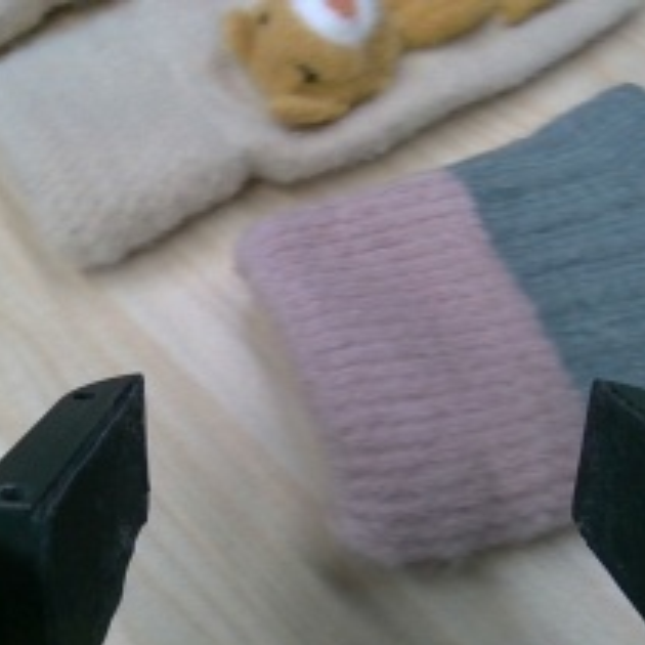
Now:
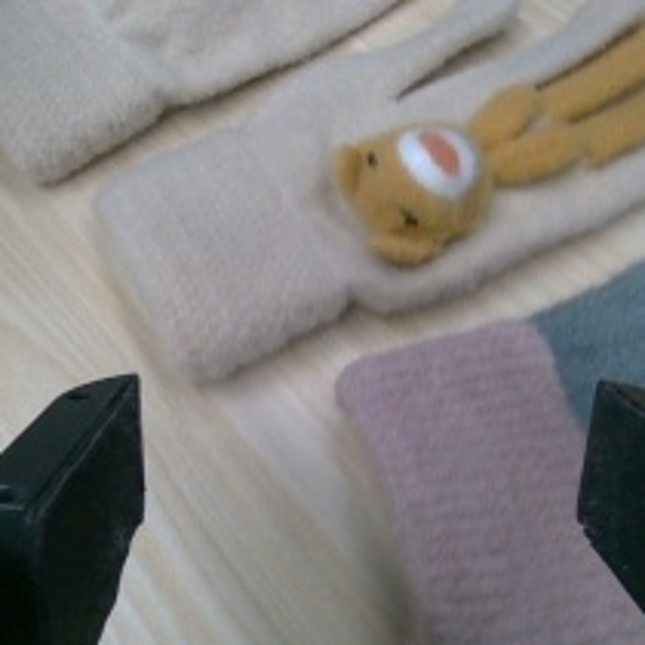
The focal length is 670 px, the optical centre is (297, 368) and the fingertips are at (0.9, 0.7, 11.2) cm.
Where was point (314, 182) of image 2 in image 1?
[208, 58]
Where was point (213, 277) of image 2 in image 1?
[94, 150]
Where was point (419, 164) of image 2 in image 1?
[312, 10]
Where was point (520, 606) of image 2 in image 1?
[449, 454]
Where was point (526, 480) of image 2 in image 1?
[449, 323]
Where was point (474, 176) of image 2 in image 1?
[375, 20]
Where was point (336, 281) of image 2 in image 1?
[232, 146]
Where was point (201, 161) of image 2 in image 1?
[82, 44]
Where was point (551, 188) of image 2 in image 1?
[464, 47]
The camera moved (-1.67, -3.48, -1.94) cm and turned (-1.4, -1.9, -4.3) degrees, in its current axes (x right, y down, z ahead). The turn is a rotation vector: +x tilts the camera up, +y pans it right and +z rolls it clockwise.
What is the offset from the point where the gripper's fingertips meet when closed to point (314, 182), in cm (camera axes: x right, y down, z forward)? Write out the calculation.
Match in image 1: (208, 58)
Lens distortion: small
Corrected for the turn = (208, 58) rotated by (1.4, 1.9, 4.3) degrees = (254, 34)
Disparity in y = 34 - 182 = -148 px
Pixels from centre = 34 - 368 = -334 px
Depth = (focal length * move down - pixels from centre * move ahead) / disparity = (670 * (-3.48) - (-334) * (-1.94)) / (-148) = (-2331.6 - 647.96) / (-148) = -2979.56 / (-148) = 20.1 cm
Right of the camera = (x - centre x) * depth / focal length = (314 - 297) * 20.1 / 670 = 0.5 cm
Down from the camera = (y - centre y) * depth / focal length = (182 - 368) * 20.1 / 670 = -5.6 cm
Offset = (right, down, depth) - fingertips = (0.5, -5.6, 20.1) - (0.9, 0.7, 11.2) = (-0.4, -6.3, 8.9) cm
If I closed now, would that point be between the fingertips? no
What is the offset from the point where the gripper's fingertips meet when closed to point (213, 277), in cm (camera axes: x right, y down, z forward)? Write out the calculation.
Match in image 1: (94, 150)
Lens distortion: small
Corrected for the turn = (94, 150) rotated by (1.4, 1.9, 4.3) degrees = (134, 120)
Disparity in y = 120 - 277 = -157 px
Pixels from centre = 120 - 368 = -248 px
Depth = (focal length * move down - pixels from centre * move ahead) / disparity = (670 * (-3.48) - (-248) * (-1.94)) / (-157) = (-2331.6 - 481.12) / (-157) = -2812.72 / (-157) = 17.9 cm
Right of the camera = (x - centre x) * depth / focal length = (213 - 297) * 17.9 / 670 = -2.2 cm
Down from the camera = (y - centre y) * depth / focal length = (277 - 368) * 17.9 / 670 = -2.4 cm
Offset = (right, down, depth) - fingertips = (-2.2, -2.4, 17.9) - (0.9, 0.7, 11.2) = (-3.1, -3.1, 6.7) cm
If I closed now, would that point be between the fingertips? no
